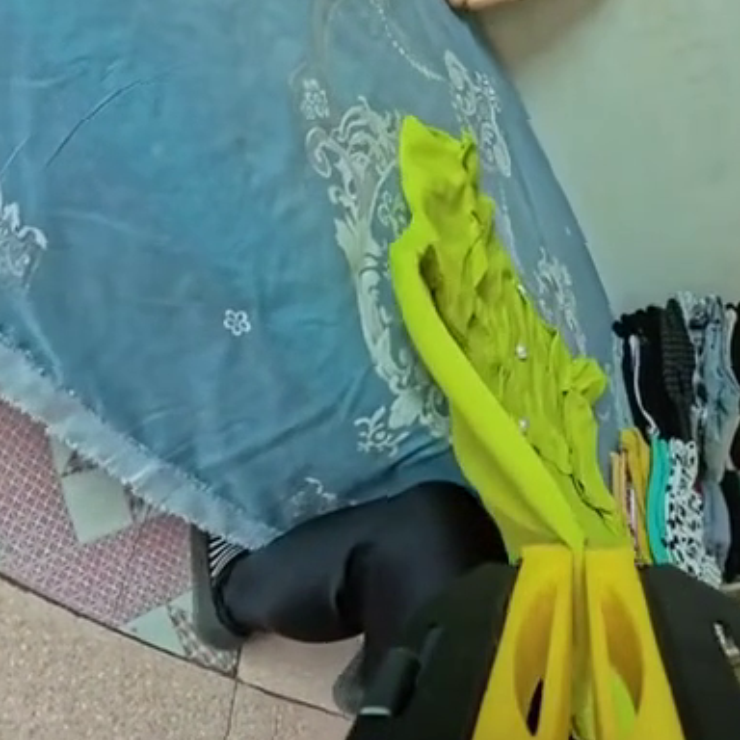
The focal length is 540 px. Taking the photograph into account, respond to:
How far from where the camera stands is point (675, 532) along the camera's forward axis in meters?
0.96

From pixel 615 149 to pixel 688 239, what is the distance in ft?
1.20

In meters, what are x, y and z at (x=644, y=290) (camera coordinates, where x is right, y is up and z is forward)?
(0.842, 0.301, 1.628)

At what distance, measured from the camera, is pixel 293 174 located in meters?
0.51

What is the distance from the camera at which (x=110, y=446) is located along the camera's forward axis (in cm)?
66.0

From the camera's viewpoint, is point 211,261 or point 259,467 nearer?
point 211,261

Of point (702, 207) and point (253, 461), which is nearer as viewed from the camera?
point (253, 461)

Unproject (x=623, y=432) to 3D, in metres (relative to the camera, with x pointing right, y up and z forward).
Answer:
(0.595, -0.129, 1.202)

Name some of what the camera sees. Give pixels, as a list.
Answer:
- green short-sleeve shirt (496, 369)
- blue-covered table (91, 128)

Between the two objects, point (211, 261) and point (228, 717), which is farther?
point (228, 717)

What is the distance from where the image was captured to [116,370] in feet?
1.80

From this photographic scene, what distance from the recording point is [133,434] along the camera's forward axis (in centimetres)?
63.2

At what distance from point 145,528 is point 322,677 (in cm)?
48.8

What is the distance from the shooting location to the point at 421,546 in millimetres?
551

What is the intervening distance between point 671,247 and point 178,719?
1728mm

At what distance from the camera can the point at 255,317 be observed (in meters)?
0.48

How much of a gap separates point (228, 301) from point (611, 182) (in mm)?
1332

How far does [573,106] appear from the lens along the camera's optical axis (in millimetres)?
1360
